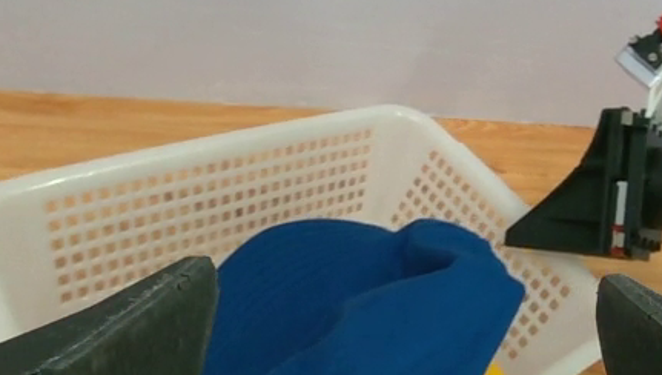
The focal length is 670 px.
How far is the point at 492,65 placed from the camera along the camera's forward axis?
718 millimetres

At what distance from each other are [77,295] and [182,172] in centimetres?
9.7

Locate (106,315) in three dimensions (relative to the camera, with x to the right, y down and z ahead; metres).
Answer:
(-0.035, 0.020, 0.109)

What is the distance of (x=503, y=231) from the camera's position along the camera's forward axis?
1.563ft

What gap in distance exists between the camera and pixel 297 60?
2.185ft

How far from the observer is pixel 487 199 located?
1.581 ft

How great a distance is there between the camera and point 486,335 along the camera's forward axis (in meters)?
0.241

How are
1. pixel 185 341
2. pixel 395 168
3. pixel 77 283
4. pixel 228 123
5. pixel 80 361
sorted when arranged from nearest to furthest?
1. pixel 80 361
2. pixel 185 341
3. pixel 77 283
4. pixel 395 168
5. pixel 228 123

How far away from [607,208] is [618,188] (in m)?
0.015

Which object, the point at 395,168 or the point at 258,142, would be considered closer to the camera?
the point at 258,142

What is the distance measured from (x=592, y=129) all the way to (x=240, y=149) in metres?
0.529

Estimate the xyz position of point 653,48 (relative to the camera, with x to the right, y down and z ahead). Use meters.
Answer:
(0.218, -0.094, 0.426)

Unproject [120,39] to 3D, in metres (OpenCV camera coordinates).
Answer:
(-0.185, -0.132, 0.616)

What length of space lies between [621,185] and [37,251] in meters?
0.352

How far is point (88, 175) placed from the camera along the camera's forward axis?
1.302ft

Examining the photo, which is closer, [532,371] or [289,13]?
[532,371]

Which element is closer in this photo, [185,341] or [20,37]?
[185,341]

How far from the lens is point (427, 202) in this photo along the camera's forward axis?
0.525 meters

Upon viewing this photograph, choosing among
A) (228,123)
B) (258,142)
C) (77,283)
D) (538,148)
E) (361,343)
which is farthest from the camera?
(538,148)

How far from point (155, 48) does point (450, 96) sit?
313 mm

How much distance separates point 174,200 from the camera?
0.443 m

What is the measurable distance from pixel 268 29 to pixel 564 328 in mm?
384

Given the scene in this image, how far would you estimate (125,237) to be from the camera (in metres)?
0.431
